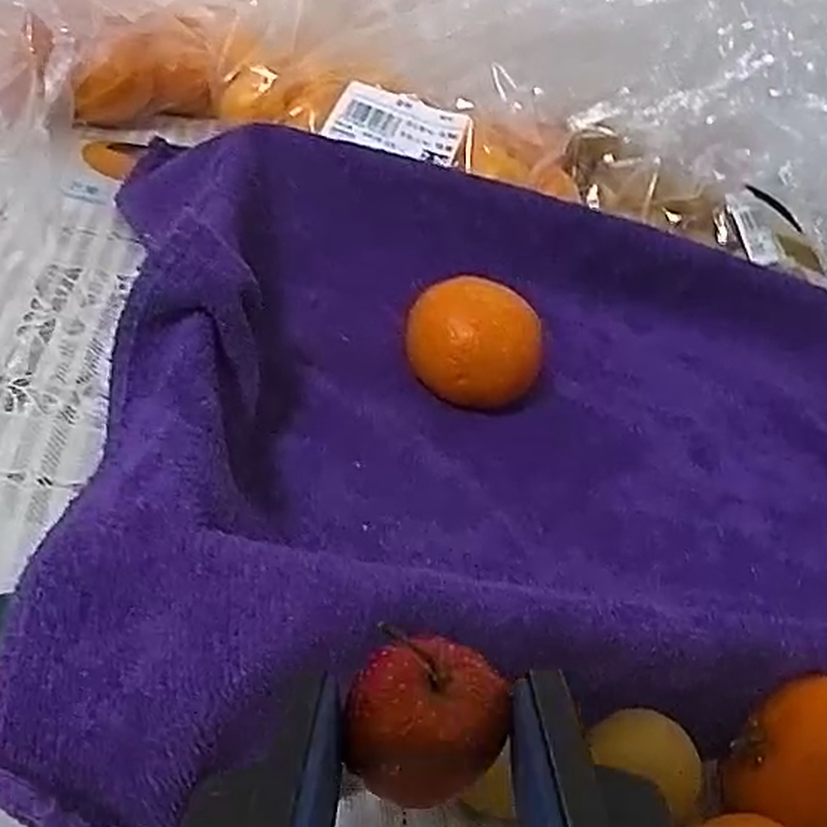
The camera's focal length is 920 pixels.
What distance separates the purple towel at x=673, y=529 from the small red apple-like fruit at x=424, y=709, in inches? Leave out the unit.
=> 6.2
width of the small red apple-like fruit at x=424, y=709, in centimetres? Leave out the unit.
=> 2.0
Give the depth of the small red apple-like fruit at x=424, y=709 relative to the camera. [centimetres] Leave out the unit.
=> 11.1
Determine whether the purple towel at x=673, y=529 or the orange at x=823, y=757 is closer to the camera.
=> orange
